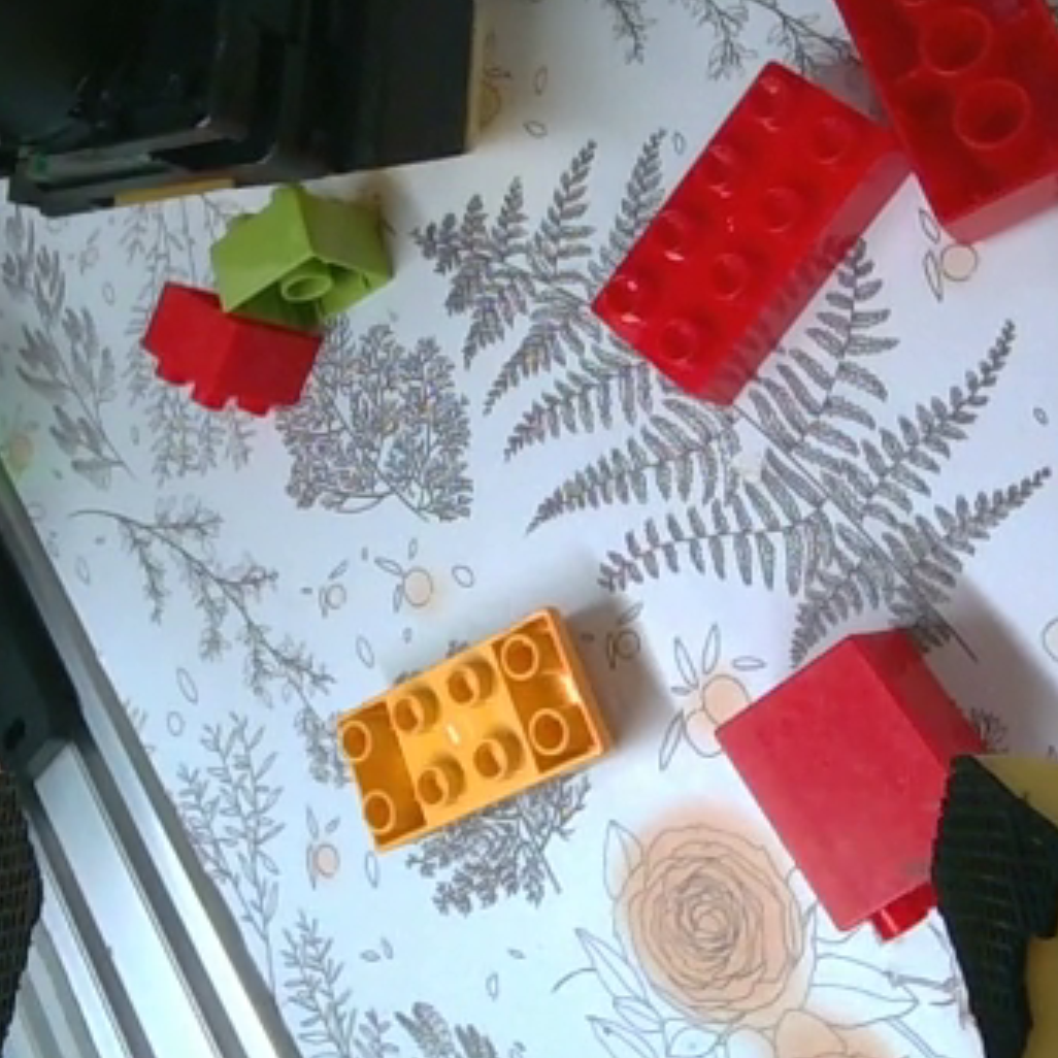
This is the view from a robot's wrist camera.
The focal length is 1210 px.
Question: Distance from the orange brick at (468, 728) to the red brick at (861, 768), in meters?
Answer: 0.089 meters.

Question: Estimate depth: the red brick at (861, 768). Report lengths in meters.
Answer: 0.201 meters.

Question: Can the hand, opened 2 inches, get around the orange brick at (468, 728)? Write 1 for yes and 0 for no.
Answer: 1

